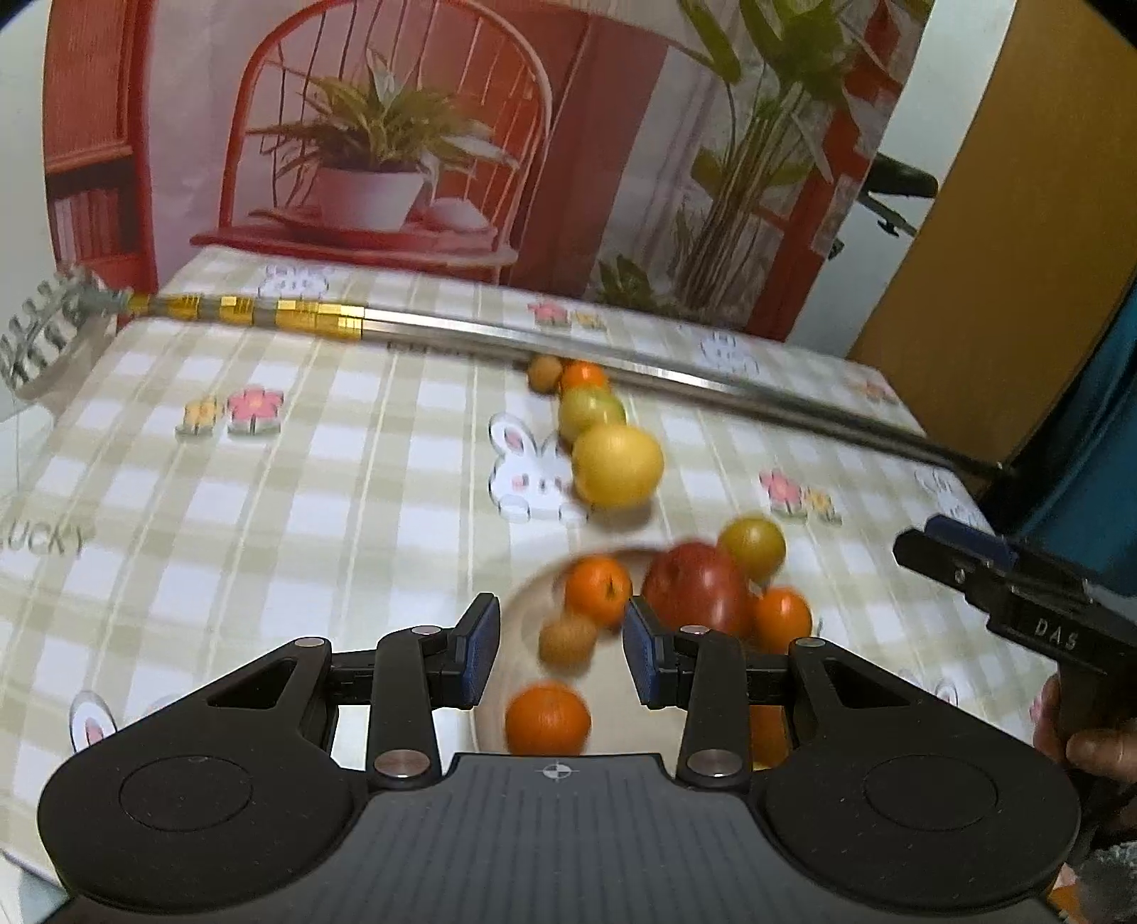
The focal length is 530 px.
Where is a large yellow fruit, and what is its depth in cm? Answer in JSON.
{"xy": [615, 464], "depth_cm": 31.6}
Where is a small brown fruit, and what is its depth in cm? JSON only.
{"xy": [568, 641], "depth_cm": 24.2}
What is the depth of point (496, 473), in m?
0.345
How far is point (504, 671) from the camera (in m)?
0.234
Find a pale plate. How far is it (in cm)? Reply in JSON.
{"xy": [521, 603], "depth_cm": 25.3}
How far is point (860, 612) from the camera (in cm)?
34.1
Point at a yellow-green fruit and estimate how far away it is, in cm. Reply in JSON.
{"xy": [751, 546], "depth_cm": 30.5}
